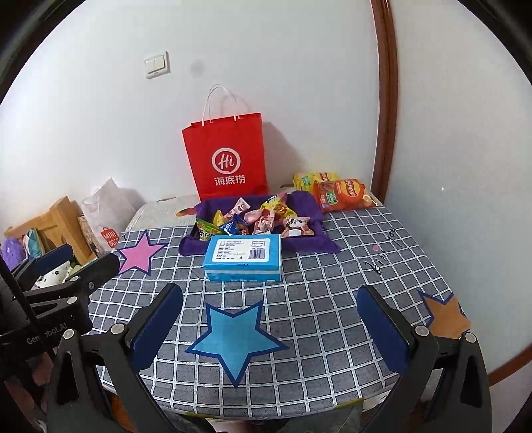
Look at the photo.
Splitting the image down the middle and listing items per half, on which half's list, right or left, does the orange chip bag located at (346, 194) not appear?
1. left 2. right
1.

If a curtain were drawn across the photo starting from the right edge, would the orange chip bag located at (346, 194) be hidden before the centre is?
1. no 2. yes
2.

